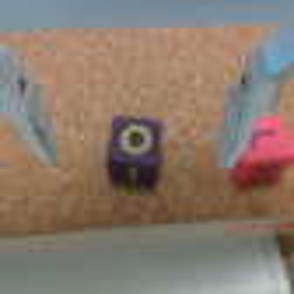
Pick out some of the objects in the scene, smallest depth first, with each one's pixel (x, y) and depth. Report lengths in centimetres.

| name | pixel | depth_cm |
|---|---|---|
| purple cube | [134, 145] | 24.2 |
| pink cube | [271, 148] | 24.4 |

